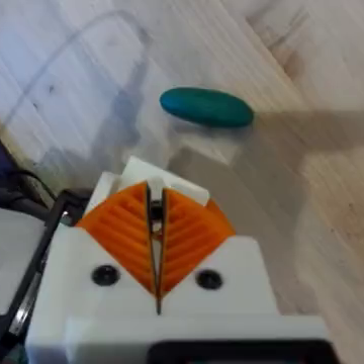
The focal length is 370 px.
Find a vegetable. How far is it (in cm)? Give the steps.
Position in the image: (206, 105)
Edge pixels: (158, 99), (252, 114)
Size in the image = sqrt((252 - 158)**2 + (114 - 99)**2) = 95 px
Real size ~ 9.0 cm
Depth = focal length * real size / size in the image = 370 * 9.0 / 95 = 35.1 cm
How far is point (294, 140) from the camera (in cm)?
35.5
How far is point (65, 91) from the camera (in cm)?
40.4
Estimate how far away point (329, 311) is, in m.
0.367
